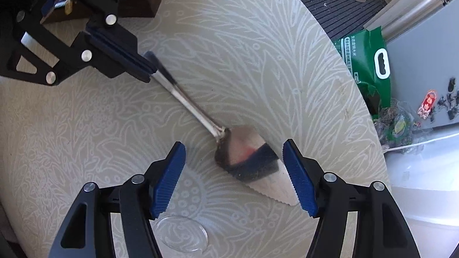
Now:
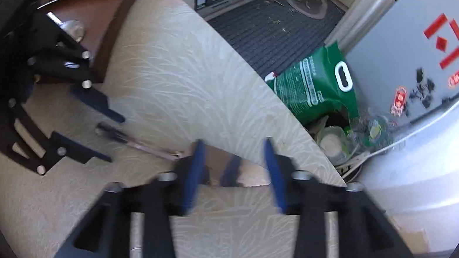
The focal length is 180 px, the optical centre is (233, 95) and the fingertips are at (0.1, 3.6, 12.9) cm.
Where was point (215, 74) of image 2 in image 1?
[288, 26]
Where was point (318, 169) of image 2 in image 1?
[370, 146]
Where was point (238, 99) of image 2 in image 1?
[310, 56]
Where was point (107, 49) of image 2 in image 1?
out of view
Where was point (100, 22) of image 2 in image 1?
out of view
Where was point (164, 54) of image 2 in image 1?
out of view
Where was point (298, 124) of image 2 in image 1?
[359, 95]
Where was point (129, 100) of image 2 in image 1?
[187, 38]
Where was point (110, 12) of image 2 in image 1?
out of view
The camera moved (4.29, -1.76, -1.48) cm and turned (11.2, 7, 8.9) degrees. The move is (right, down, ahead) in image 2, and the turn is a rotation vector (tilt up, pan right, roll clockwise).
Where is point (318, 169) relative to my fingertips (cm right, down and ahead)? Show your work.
Match in image 1: (370, 146)
Lens distortion: too large to triangulate
Depth: about 15.9 cm
Right of the camera: about 8.7 cm
Down from the camera: about 7.7 cm
Offset = (right, down, depth) - fingertips = (8.7, 7.7, 15.9) - (0.1, 3.6, 12.9) = (8.6, 4.1, 3.0) cm
Is that point where the fingertips would close? no
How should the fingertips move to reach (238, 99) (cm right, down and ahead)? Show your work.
Match in image 1: (310, 56)
Lens distortion: too large to triangulate
Depth: about 17.9 cm
Right of the camera = (x - centre x) * depth / focal length = (238 - 233) * 17.9 / 180 = 0.5 cm
Down from the camera = (y - centre y) * depth / focal length = (99 - 95) * 17.9 / 180 = 0.4 cm
Offset = (right, down, depth) - fingertips = (0.5, 0.4, 17.9) - (0.1, 3.6, 12.9) = (0.4, -3.2, 5.0) cm
Is that point where the fingertips would close? no
